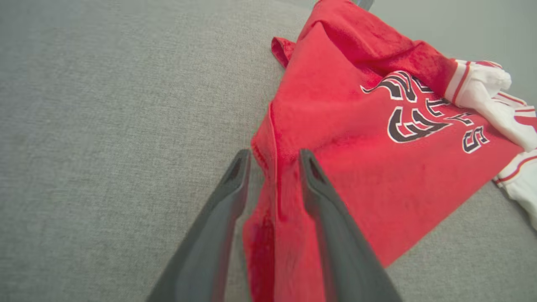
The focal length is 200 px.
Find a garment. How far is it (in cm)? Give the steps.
Pixel: (409, 150)
Endpoints: (285, 73), (422, 236)
Apparent size = sqrt((422 - 285)^2 + (236 - 73)^2) = 213 px
True size: about 16.3 cm
Depth = focal length * true size / apparent size = 200 * 16.3 / 213 = 15.3 cm
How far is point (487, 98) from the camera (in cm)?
21.2
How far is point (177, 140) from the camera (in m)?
0.143
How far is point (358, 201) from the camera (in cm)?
14.6
